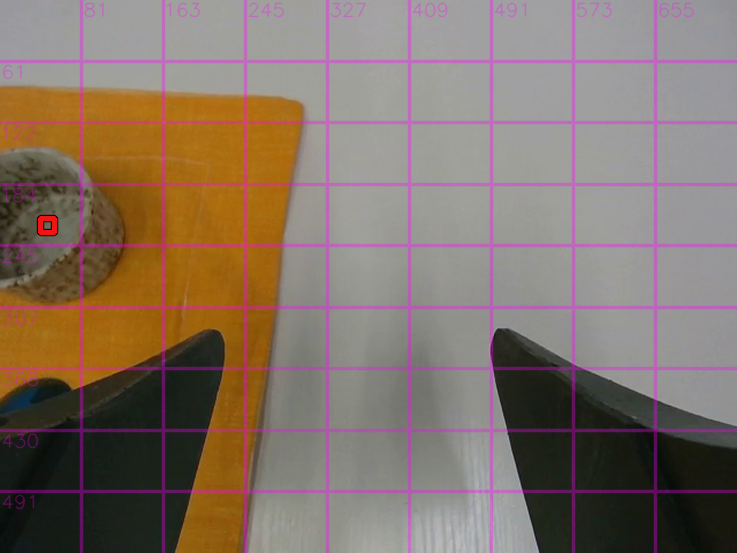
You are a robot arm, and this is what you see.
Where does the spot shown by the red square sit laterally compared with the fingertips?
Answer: Left: 0.166 m.
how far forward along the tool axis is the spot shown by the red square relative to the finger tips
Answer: About 0.095 m.
